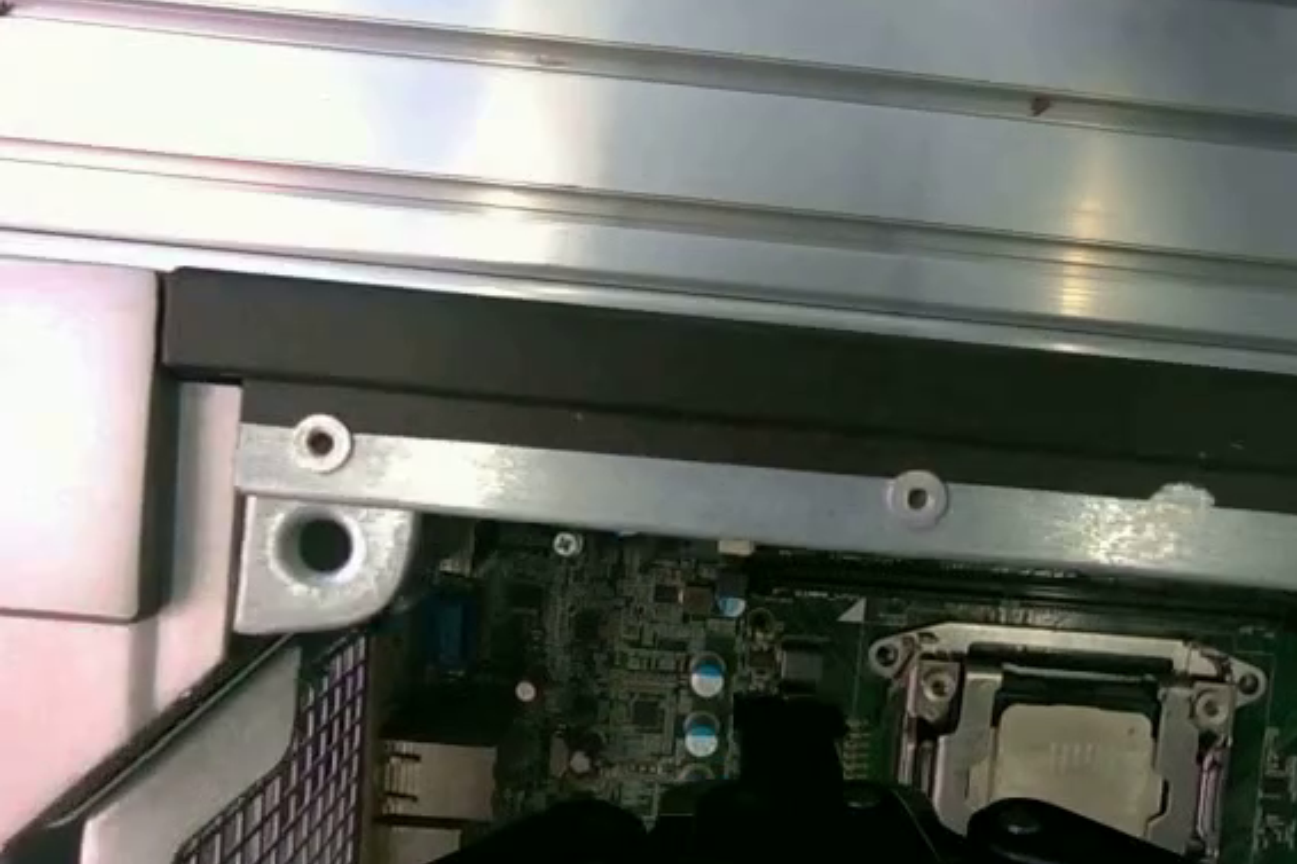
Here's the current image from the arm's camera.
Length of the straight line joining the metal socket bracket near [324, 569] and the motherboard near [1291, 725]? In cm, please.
25.1 cm.
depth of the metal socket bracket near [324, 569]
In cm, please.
8.0 cm.
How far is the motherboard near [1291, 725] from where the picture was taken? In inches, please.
9.3 in.
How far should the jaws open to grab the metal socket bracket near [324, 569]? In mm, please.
14 mm.
